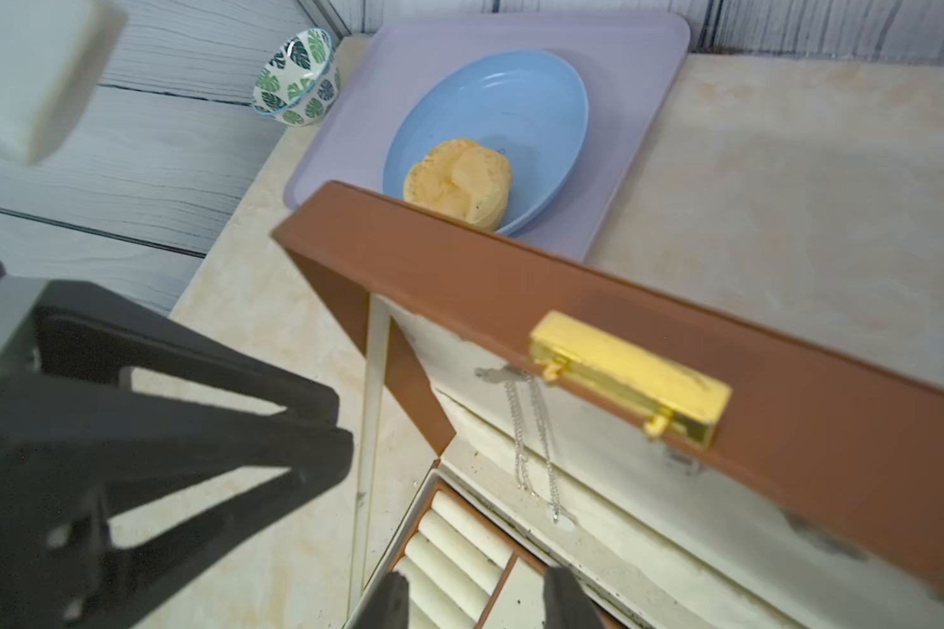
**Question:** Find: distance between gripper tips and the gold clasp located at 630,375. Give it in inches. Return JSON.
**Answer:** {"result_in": 2.2}

